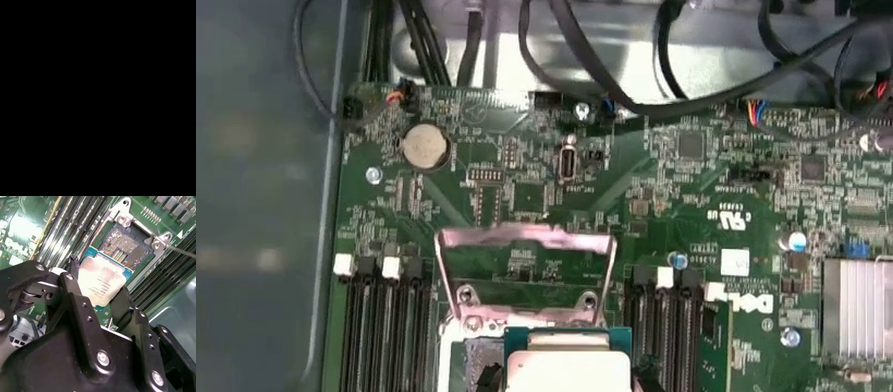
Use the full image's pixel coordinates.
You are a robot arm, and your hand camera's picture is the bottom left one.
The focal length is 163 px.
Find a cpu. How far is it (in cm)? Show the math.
Position in the image: (103, 282)
Opposite edges: (79, 267), (118, 291)
Apparent size = sqrt((118 - 79)**2 + (291 - 267)**2) = 46 px
Physical size ~ 4.4 cm
Distance from the camera = focal length * physical size / apparent size = 163 * 4.4 / 46 = 15.6 cm
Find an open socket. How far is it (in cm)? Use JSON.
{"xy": [127, 242], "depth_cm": 16.9}
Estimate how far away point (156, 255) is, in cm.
17.7
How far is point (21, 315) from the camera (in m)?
0.224
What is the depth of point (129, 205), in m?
0.151
